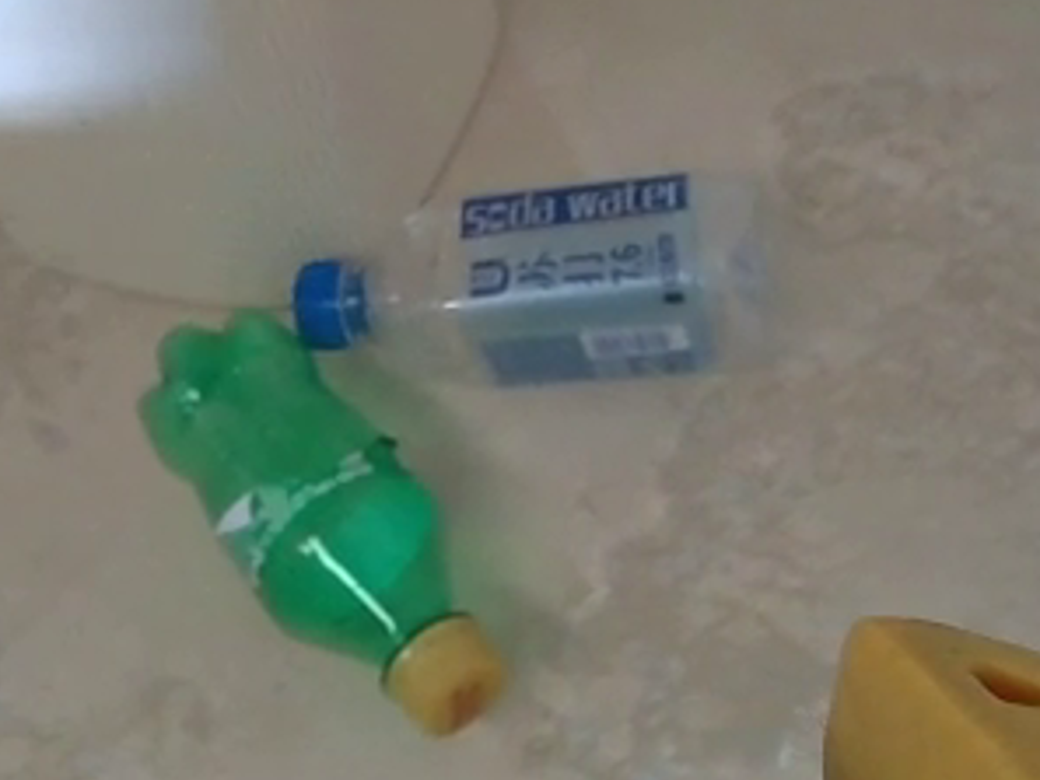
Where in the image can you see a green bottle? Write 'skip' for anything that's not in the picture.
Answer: (323, 526)
